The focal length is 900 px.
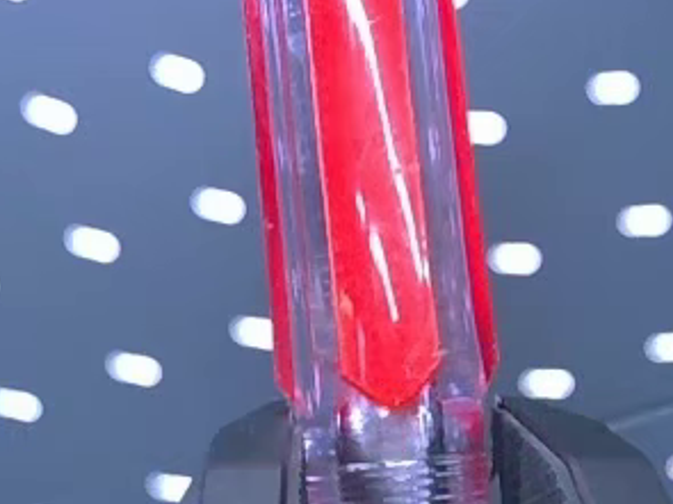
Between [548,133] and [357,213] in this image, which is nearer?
[357,213]

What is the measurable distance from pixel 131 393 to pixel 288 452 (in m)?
0.088

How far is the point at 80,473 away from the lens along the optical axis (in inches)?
6.49

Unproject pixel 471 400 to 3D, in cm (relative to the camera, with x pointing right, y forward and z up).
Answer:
(1.4, 9.4, -1.6)

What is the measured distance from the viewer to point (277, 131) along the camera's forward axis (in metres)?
0.099

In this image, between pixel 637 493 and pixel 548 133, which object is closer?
pixel 637 493

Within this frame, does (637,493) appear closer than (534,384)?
Yes

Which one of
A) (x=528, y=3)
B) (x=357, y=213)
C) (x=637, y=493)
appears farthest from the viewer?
(x=528, y=3)

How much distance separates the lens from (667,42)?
15.9 centimetres

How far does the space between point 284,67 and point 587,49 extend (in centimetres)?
7.9

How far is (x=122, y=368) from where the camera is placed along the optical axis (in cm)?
16.4

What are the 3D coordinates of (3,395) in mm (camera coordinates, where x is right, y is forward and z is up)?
(-61, 163, -27)

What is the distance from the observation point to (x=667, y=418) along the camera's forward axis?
16.4 cm

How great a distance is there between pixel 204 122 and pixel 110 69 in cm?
1.8

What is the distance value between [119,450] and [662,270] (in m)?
0.104

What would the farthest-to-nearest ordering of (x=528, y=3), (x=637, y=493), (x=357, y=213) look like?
(x=528, y=3) → (x=357, y=213) → (x=637, y=493)

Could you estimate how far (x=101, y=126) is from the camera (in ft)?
0.527

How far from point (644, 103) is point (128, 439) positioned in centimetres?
11.0

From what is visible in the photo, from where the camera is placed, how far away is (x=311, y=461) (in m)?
0.093

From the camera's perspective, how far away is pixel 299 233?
9.7 centimetres

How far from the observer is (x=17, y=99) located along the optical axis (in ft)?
0.524

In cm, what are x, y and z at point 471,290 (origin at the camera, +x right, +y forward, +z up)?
(1.4, 9.7, -0.4)
